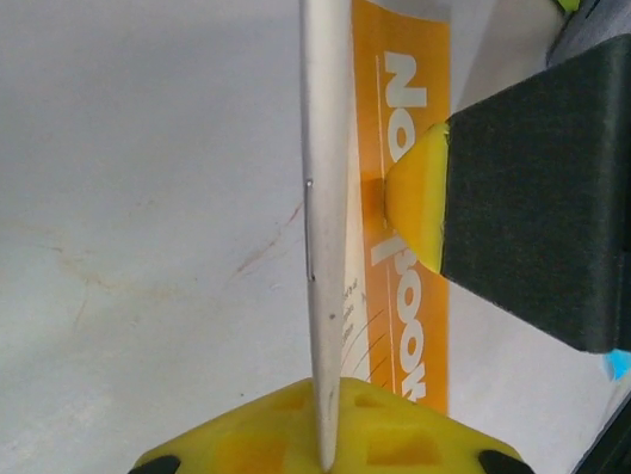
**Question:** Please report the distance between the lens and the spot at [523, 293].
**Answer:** about 3.8in

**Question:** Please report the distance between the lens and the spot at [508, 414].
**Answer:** about 8.9in

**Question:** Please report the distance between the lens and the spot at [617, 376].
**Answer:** about 11.8in

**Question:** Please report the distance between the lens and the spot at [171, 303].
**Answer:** about 4.7in

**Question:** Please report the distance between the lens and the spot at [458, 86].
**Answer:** about 6.7in

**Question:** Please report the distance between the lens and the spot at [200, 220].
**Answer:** about 4.8in

